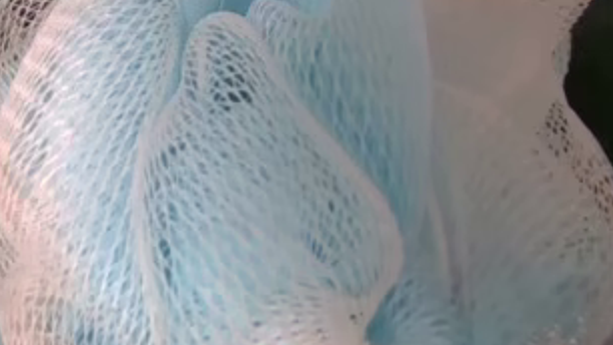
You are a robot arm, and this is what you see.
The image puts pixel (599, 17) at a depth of 6.5 inches.
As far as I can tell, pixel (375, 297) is 2.8 inches from the camera.
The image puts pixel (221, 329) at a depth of 2.7 inches.
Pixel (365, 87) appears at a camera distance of 3.1 inches.
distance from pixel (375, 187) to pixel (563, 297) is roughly 1.0 inches
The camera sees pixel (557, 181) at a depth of 3.2 inches.
